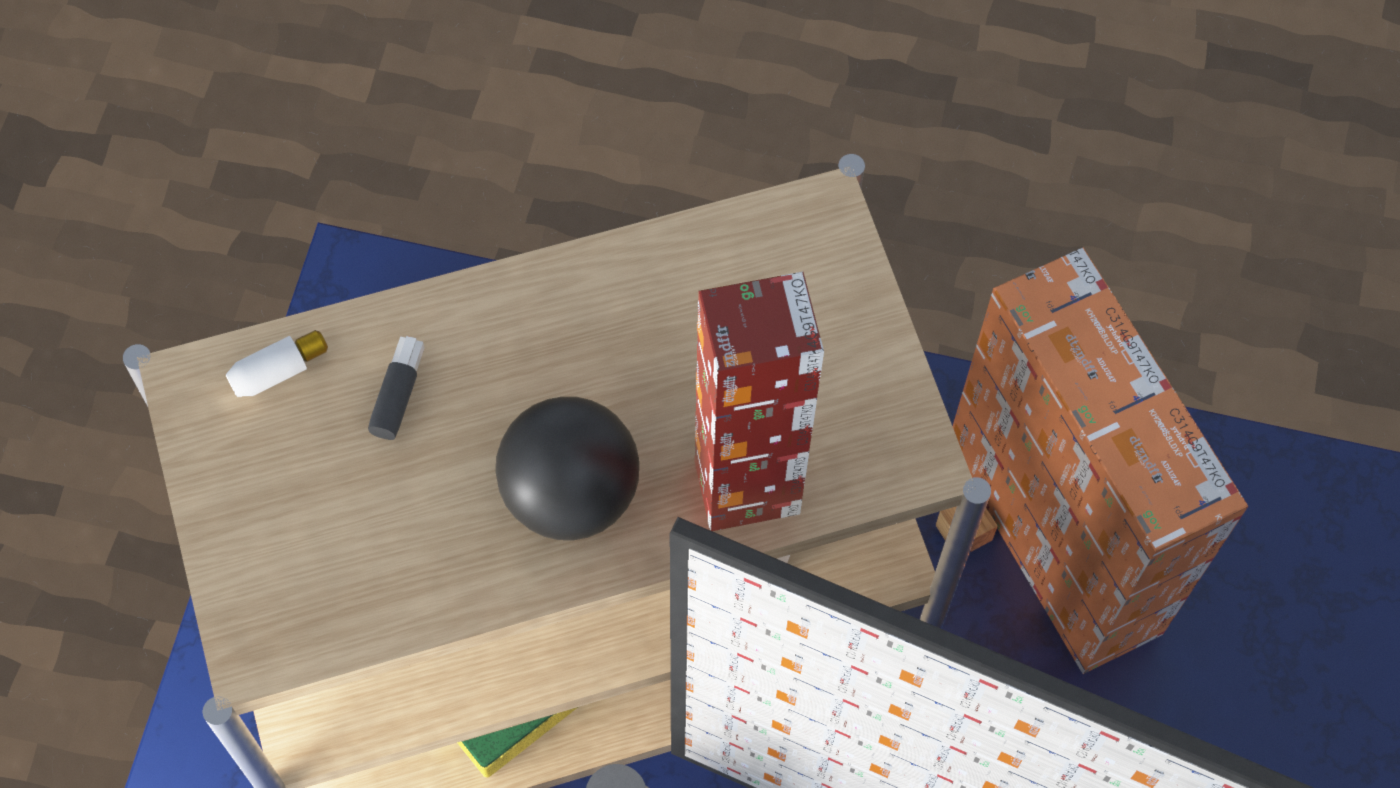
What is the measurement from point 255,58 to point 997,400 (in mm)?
1501

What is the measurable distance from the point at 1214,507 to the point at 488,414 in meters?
0.384

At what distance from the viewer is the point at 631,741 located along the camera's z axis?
1312 millimetres

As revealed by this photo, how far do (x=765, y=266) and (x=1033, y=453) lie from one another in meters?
0.241

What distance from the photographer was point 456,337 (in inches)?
42.78

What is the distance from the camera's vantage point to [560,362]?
3.549 feet

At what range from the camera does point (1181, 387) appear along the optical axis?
239.8 cm

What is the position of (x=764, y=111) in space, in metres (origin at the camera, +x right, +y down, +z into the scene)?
(0.074, -0.324, 2.533)

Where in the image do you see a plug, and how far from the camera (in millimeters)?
(275, 363), 1061 millimeters

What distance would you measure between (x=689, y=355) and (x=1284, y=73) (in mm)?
1665

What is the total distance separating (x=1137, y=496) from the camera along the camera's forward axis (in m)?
1.155

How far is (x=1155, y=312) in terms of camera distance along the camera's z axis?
2.434m

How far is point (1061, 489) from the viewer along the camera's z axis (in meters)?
1.240

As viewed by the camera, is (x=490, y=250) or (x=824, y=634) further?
(x=490, y=250)

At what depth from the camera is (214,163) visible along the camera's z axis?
2.497 m

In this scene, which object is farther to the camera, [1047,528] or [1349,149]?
[1349,149]

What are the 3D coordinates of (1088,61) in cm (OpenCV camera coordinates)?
(45.1, -38.6, 256.4)

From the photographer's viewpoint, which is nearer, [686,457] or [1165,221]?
[686,457]
